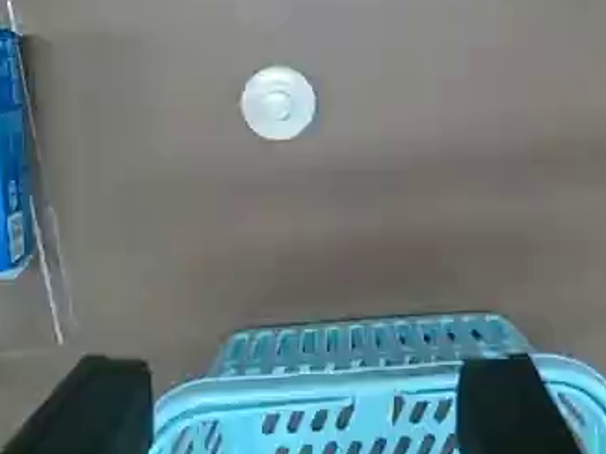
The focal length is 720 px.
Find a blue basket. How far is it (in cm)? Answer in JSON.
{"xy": [378, 453], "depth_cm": 63.8}
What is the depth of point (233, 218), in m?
0.605
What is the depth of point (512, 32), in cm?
58.9
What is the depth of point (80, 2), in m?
0.575
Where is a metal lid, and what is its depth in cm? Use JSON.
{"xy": [277, 105], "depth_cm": 58.2}
